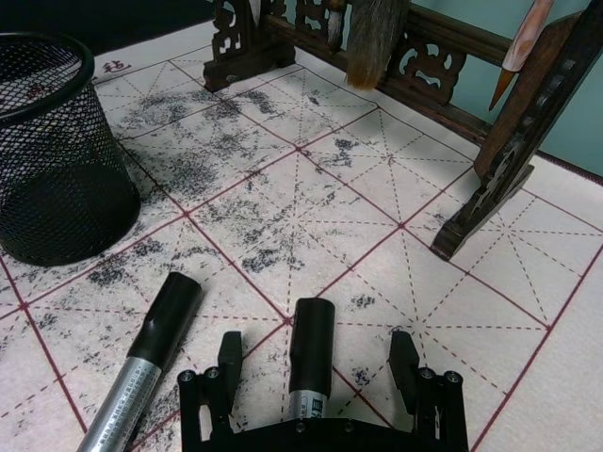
Who is nearer to the camera, the spot at column 130, row 125 or the spot at column 112, row 22?
spot at column 130, row 125

Compute the norm of the vector from the spot at column 444, row 88 to the spot at column 130, row 125. Use millimeters. Just the number.
240

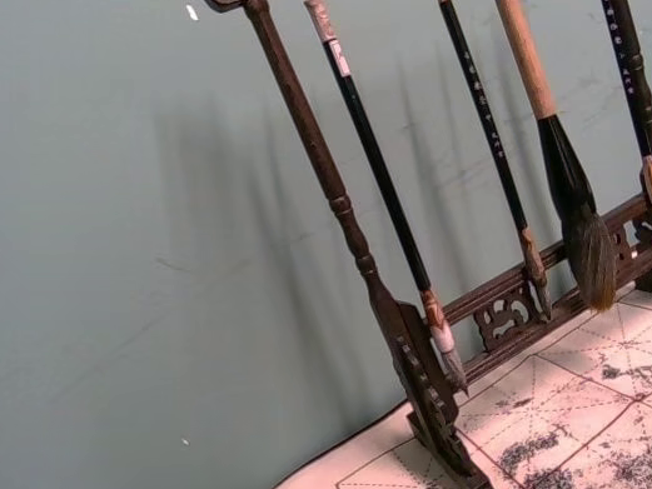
Who is nearer to the camera, the spot at column 353, row 73 or the spot at column 451, row 433?
spot at column 451, row 433

Compute the norm of the vector from the spot at column 118, row 364 to the spot at column 353, row 73. Use millimeters. Just the number.
390

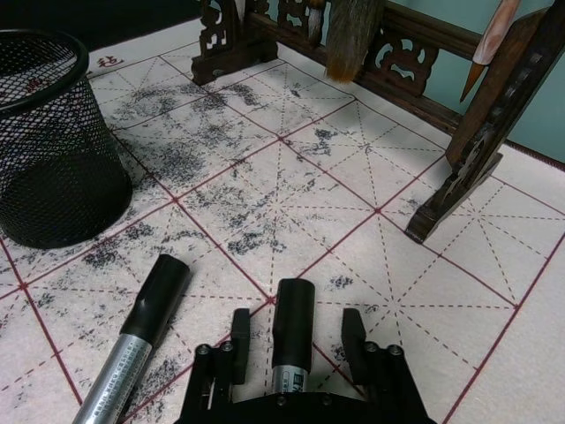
Who is nearer to the camera, the spot at column 391, row 321 or the spot at column 140, row 86?
spot at column 391, row 321

Compute the norm of the vector from the spot at column 349, row 75 to the spot at column 67, row 100. Use millimeters. Just the number.
170

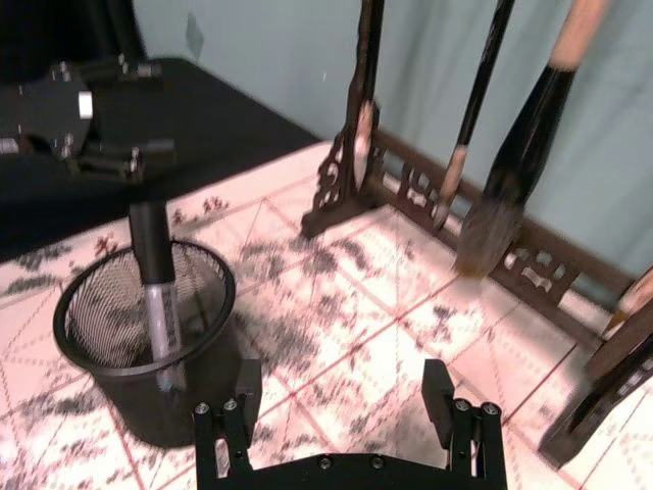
Who is nearer to the camera, the spot at column 185, row 433 or the spot at column 331, row 49?
spot at column 185, row 433

Compute the norm of the vector from the spot at column 618, row 439 to the spot at column 306, row 397. Use millimeters. Just the number.
200

